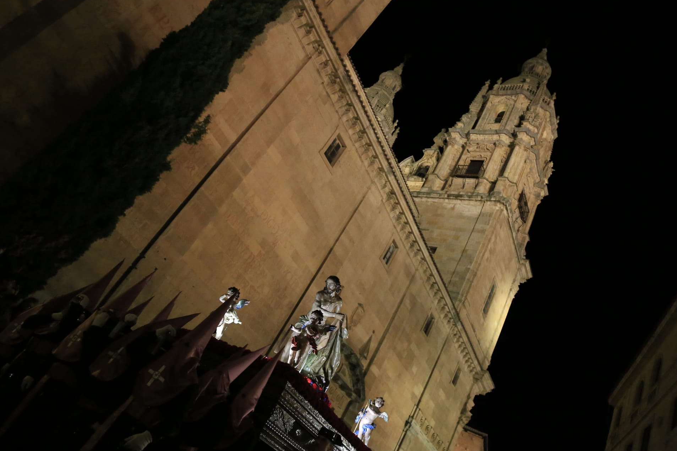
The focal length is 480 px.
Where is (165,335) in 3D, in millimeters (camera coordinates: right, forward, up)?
(-2204, 6109, -1405)

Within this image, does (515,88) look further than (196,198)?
Yes

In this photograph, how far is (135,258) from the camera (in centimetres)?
1007

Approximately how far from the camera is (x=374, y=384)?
18299 millimetres

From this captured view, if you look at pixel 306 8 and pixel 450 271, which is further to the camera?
pixel 450 271

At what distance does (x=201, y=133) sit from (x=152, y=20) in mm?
2604

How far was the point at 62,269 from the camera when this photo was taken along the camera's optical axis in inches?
351

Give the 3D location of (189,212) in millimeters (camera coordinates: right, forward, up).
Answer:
(-3435, 11054, 299)

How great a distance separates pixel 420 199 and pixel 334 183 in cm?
1709

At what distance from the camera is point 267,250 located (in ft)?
43.7

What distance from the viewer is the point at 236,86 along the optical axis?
39.0ft

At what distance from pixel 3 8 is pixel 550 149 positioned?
4016 cm

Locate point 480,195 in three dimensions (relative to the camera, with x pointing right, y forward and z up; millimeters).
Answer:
(9041, 30517, 1891)

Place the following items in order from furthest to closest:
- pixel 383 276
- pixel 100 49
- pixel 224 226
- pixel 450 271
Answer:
pixel 450 271
pixel 383 276
pixel 224 226
pixel 100 49

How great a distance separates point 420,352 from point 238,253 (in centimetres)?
1233

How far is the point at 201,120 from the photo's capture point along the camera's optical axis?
10.8 meters

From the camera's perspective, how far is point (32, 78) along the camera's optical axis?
864 centimetres

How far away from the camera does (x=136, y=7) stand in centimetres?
1002

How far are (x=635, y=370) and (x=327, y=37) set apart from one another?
2071 cm

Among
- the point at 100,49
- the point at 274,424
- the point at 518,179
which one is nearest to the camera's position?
the point at 274,424

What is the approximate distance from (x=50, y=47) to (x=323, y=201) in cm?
858

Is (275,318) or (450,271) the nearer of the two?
(275,318)

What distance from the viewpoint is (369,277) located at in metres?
18.0
